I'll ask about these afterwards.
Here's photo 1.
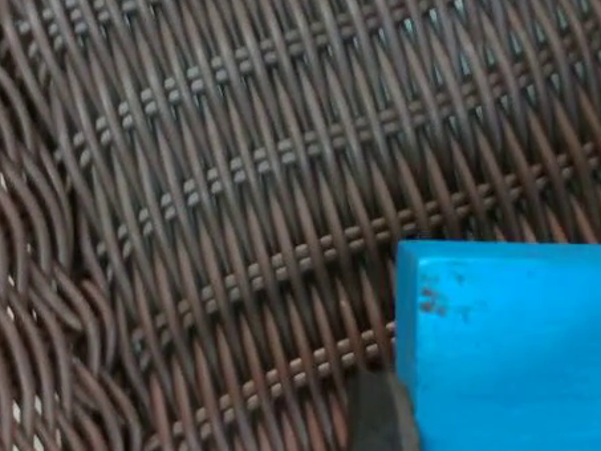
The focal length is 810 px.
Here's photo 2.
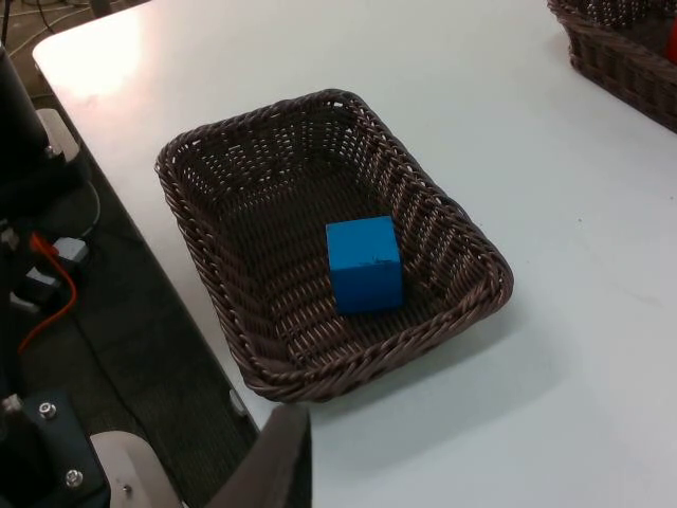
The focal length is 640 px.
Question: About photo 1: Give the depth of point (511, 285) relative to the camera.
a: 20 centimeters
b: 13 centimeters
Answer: b: 13 centimeters

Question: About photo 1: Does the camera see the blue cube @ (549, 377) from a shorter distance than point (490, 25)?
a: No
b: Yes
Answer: b: Yes

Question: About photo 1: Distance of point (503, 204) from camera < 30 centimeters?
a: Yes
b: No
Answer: a: Yes

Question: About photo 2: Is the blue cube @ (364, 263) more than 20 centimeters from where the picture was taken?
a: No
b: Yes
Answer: b: Yes

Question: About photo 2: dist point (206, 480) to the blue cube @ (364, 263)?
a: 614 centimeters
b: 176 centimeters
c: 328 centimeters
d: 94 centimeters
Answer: d: 94 centimeters

